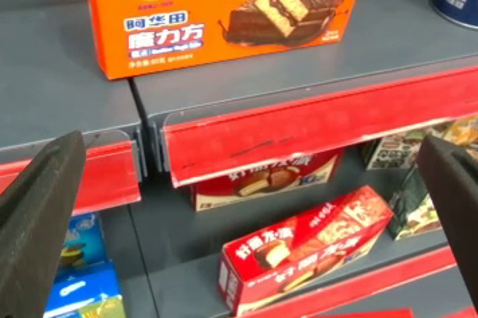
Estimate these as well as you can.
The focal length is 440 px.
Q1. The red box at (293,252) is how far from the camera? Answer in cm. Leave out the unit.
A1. 53.7

